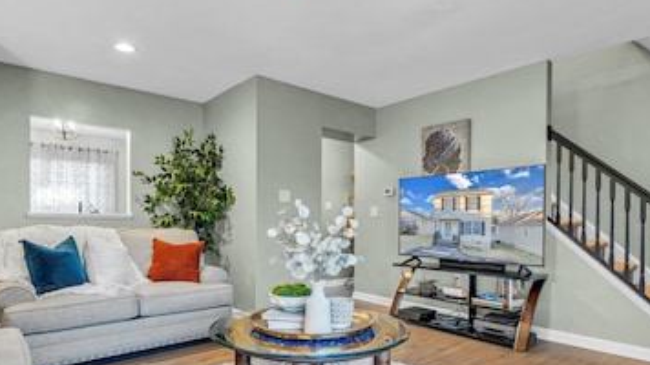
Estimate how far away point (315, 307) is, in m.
1.853
